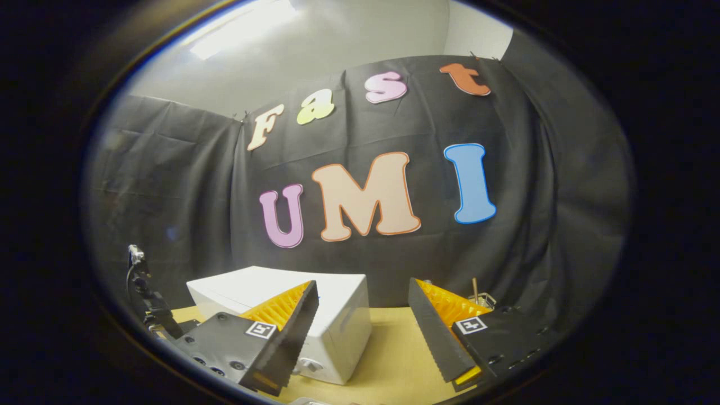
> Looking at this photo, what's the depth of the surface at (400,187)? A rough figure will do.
58 cm.
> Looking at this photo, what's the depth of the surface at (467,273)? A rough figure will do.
50 cm.
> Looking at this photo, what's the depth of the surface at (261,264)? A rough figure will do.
80 cm.
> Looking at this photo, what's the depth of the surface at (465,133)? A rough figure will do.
51 cm.
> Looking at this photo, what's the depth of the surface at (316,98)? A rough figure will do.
75 cm.
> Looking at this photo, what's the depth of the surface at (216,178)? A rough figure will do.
84 cm.
